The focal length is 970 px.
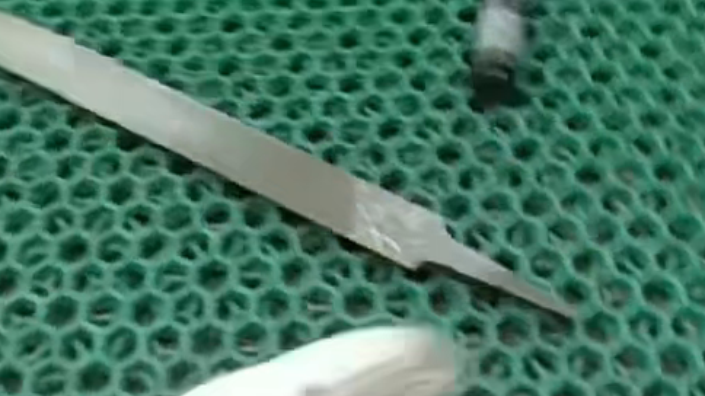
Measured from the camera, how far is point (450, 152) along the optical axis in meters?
0.301

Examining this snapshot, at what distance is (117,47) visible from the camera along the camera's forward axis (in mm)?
330

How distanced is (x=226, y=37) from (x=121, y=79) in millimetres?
39

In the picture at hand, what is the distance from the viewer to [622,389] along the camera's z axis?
0.831 ft

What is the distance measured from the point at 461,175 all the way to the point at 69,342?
0.124 meters

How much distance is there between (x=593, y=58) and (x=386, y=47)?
6.9cm

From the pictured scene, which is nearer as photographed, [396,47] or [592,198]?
[592,198]

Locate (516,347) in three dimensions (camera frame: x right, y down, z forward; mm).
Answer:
(44, 40, 260)

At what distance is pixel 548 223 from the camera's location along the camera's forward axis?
0.284 m

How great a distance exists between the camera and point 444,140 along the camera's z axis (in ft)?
0.996

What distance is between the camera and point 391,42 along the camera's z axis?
33.0 cm

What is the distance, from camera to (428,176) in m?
0.295

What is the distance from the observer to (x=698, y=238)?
27.9 centimetres

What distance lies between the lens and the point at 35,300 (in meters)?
0.273

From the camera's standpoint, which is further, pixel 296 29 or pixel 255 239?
pixel 296 29

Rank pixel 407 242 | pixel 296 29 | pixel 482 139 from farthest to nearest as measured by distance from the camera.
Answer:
1. pixel 296 29
2. pixel 482 139
3. pixel 407 242

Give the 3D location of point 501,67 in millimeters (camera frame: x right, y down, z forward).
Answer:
(47, -41, 304)

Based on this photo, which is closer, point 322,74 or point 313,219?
point 313,219

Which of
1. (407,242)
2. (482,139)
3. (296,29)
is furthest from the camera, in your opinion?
(296,29)

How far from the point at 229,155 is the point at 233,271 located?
0.041m

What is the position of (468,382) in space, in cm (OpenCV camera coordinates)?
(3.1, 4.9, 25.5)

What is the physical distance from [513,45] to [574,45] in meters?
0.029
